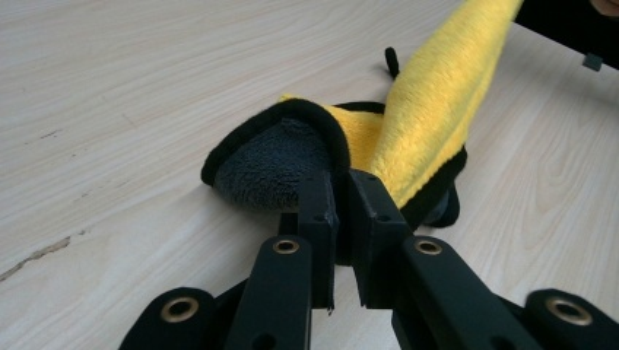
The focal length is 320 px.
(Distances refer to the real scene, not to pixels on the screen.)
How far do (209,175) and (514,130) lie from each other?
0.28 m

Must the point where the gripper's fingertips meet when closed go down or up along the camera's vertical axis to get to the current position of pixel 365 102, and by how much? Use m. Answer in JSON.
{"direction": "up", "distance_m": 0.071}

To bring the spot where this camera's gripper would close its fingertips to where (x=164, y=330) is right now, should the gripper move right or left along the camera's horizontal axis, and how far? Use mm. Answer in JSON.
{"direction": "left", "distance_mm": 34}

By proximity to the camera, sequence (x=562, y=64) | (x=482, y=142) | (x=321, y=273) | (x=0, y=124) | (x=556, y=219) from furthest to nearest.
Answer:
(x=562, y=64)
(x=482, y=142)
(x=556, y=219)
(x=0, y=124)
(x=321, y=273)

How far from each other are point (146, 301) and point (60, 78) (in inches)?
7.73

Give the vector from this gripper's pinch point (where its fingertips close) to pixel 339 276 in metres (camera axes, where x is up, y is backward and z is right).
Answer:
(-0.050, -0.067, 0.007)

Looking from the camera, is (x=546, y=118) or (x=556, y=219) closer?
(x=556, y=219)

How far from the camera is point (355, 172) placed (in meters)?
0.11

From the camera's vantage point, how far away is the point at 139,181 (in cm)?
19.6

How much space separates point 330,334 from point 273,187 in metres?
0.08

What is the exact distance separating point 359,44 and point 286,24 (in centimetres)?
8.5

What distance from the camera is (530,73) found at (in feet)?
1.25

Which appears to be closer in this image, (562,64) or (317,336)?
(317,336)

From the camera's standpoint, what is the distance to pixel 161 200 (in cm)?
19.0

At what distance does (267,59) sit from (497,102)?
0.24 meters

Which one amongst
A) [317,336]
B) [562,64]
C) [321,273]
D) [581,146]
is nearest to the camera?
[321,273]

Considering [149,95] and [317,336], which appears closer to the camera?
[317,336]

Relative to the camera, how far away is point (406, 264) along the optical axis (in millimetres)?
68

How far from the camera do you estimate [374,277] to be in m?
0.08

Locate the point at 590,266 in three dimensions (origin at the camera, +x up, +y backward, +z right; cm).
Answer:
(-6.2, -21.4, 19.1)

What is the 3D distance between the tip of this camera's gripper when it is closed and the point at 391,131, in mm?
73

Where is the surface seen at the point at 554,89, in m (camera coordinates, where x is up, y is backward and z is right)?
(0.099, -0.362, 0.282)

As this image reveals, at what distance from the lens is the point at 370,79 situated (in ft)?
1.02

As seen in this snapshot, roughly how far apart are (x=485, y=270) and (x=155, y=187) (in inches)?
8.36

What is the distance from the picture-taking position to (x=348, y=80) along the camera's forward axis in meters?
0.30

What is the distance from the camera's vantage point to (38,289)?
14.9 centimetres

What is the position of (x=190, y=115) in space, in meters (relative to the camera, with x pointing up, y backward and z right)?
(0.045, -0.239, -0.090)
